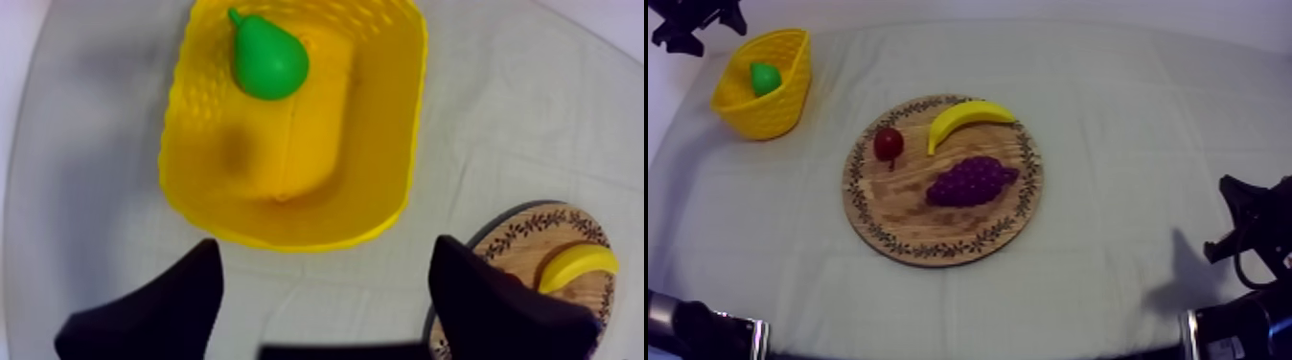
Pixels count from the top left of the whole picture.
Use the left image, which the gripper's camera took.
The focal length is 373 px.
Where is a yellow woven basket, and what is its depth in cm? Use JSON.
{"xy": [397, 182], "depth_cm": 29.0}
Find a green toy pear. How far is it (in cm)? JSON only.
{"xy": [268, 63], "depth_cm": 31.4}
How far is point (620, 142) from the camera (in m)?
0.43
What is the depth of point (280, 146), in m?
0.38
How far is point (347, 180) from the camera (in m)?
0.37
